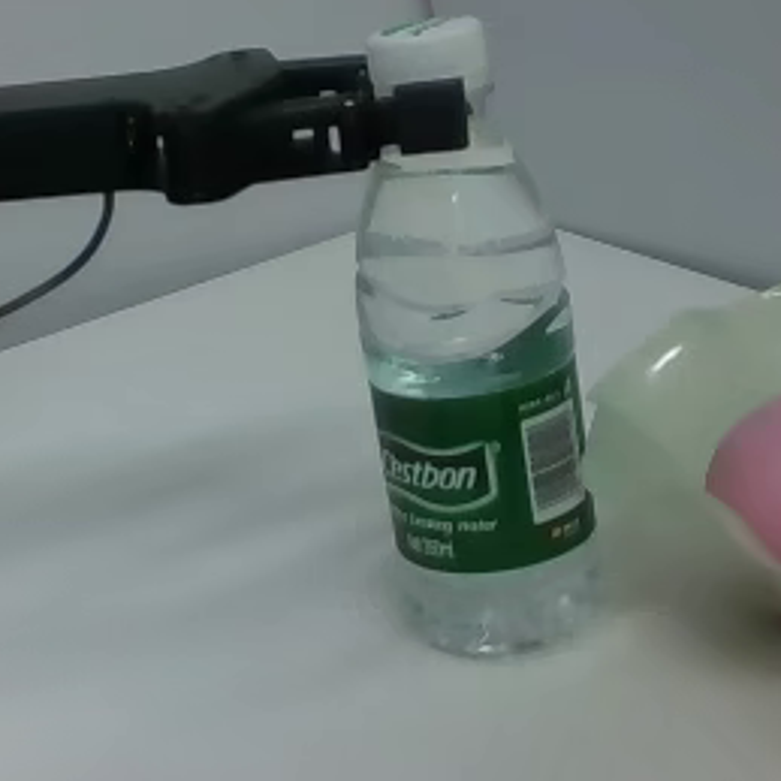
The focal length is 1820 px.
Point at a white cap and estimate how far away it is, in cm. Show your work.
Position in the image: (423, 37)
Endpoints: (371, 72), (485, 61)
Size in pixels = √((485 − 371)² + (72 − 61)²) = 115 px
Actual size ≈ 3.0 cm
Distance = focal length × actual size ÷ size in pixels = 1820 × 3.0 ÷ 115 = 47.5 cm
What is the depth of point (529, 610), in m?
0.533
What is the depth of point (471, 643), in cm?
54.1
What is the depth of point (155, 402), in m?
0.793
